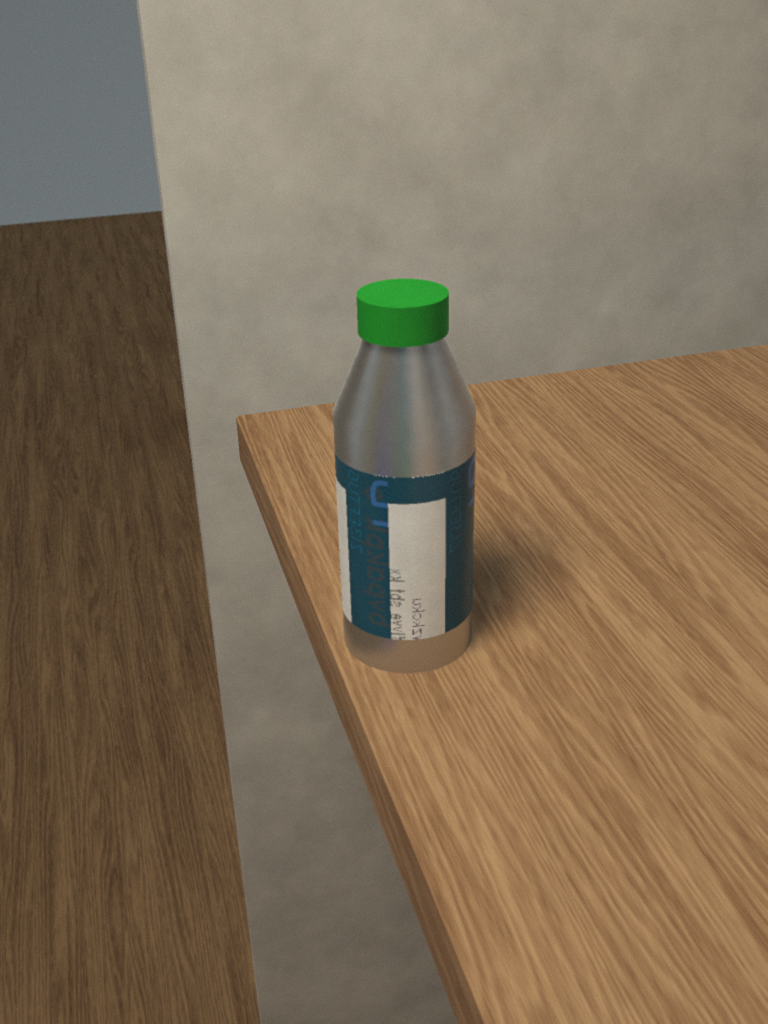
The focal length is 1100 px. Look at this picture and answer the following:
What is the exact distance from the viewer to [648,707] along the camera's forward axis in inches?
15.00

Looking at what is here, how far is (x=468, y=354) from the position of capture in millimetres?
855

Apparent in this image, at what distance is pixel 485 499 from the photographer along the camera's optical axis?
51.4 cm

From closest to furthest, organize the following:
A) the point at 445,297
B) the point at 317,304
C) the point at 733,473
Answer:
the point at 445,297
the point at 733,473
the point at 317,304

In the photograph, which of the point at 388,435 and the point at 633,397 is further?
the point at 633,397

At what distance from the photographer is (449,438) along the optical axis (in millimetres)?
359

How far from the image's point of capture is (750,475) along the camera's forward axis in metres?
0.529

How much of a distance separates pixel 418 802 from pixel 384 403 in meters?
0.127

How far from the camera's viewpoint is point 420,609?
387 mm

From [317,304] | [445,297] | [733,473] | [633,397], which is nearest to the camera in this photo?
[445,297]

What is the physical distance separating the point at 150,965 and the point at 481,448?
1.044m

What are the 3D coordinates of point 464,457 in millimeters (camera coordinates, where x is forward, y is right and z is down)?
(369, 27, -18)

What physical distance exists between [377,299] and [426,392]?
0.033m

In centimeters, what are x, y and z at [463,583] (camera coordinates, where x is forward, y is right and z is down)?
(39.4, 2.8, 2.6)

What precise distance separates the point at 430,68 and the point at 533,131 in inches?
3.55

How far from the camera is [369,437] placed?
0.357 m

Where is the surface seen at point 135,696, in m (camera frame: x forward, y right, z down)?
(1.811, -0.409, 0.304)

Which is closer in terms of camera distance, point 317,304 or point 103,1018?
point 317,304

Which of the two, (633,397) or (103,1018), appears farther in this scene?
(103,1018)

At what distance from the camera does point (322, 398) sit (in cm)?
83.8

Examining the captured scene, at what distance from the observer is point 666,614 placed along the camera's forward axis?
42.9 cm

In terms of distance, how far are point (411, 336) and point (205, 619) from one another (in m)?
1.704

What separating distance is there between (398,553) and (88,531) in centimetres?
201.2
